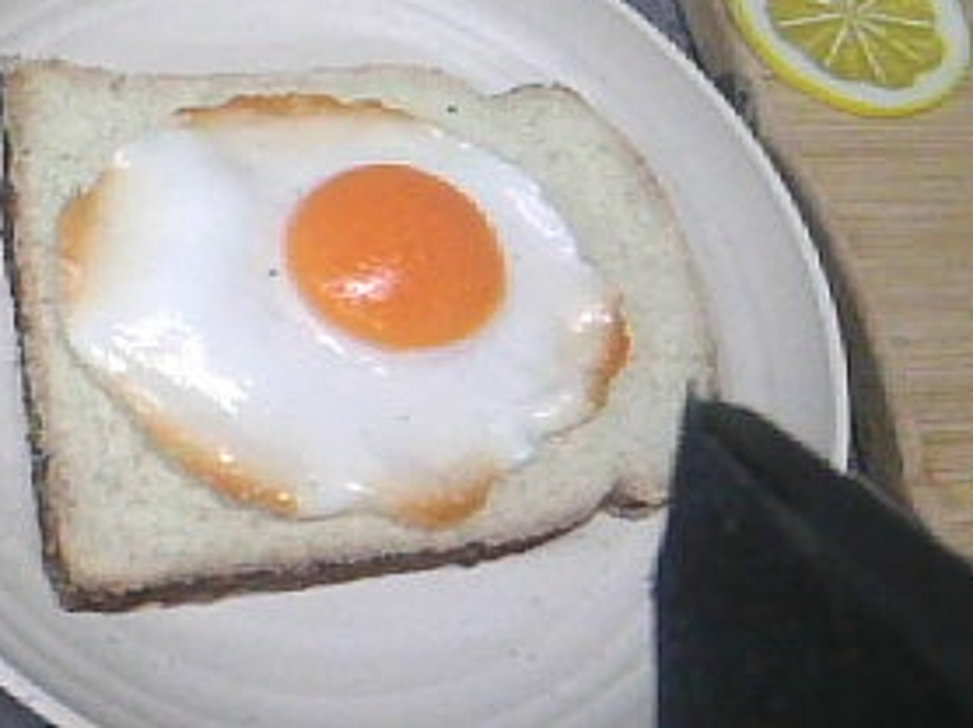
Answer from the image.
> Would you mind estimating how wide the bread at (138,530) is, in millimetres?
That'd be about 134 mm.
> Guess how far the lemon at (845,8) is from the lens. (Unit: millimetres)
About 398 mm from the camera.
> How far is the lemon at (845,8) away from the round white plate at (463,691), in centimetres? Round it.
~19 cm
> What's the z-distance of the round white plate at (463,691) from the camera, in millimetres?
The depth is 296 mm.
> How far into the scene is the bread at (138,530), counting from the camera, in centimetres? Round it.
Approximately 29 cm.
